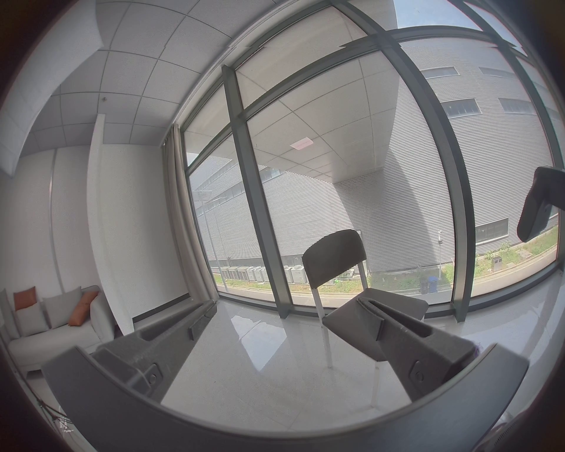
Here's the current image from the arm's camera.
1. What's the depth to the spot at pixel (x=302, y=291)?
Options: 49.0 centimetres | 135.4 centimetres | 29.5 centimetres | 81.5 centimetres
135.4 centimetres
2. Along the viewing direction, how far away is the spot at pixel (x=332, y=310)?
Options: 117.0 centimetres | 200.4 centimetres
117.0 centimetres
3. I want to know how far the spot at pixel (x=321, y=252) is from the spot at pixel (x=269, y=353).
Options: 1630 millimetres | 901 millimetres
901 millimetres
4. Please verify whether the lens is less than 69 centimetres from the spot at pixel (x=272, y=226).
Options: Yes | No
No
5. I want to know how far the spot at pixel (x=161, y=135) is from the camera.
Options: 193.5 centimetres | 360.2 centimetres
193.5 centimetres
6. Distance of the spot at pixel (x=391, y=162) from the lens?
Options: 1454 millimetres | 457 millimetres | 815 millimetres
815 millimetres
